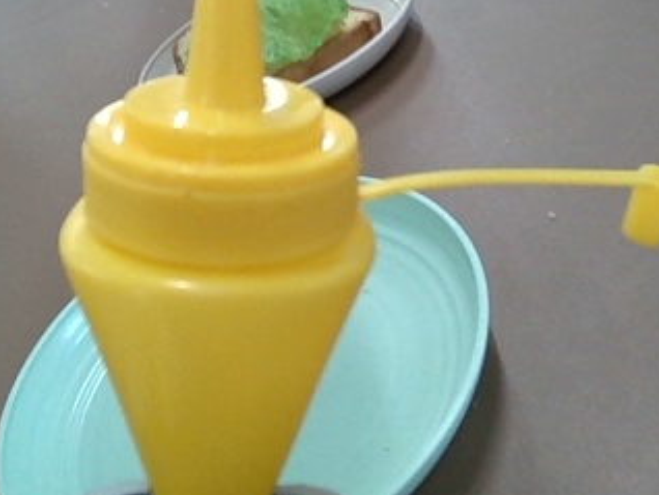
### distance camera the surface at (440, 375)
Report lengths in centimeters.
approx. 27.8 centimeters

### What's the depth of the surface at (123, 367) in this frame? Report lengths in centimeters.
approx. 10.2 centimeters

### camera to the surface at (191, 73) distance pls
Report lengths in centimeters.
approx. 9.7 centimeters

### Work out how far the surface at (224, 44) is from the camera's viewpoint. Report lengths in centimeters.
approx. 9.4 centimeters

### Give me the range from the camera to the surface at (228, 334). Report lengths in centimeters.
approx. 9.6 centimeters

